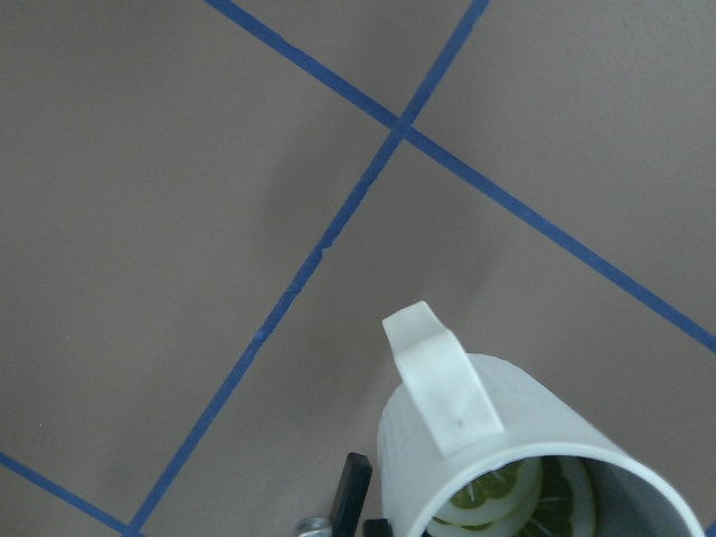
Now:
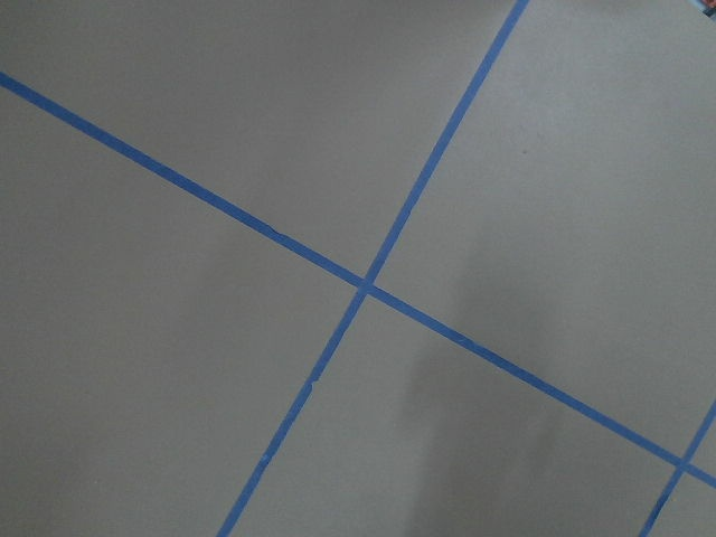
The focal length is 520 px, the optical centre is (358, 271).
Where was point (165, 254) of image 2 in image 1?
[123, 47]
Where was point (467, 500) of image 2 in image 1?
hidden
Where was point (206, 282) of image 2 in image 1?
[172, 87]
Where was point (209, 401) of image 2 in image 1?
[174, 238]
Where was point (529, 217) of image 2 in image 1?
[612, 26]
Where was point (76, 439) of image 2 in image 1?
[25, 267]
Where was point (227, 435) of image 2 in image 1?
[194, 282]
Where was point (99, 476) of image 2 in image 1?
[50, 312]
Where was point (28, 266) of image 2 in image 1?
out of view
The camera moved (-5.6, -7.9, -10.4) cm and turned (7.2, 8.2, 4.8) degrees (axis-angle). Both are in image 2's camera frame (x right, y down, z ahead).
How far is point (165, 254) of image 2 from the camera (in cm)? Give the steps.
In image 1: (123, 47)
Lens distortion: small
Without the rotation = (123, 47) rotated by (-7.2, -8.2, -4.8) degrees = (23, 130)
Disparity in x = 23 − 165 = -142 px
Pixels from centre = 23 − 358 = -335 px
Depth = (focal length × move right − pixels from centre × move ahead) / disparity = (520 × (-5.6) − (-335) × (-10.4)) / (-142) = (-2912 − 3484) / (-142) = -6396 / (-142) = 45.0 cm
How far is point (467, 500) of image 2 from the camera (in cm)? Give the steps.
In image 1: hidden, so can't triangulate
Depth ≈ 50.1 cm
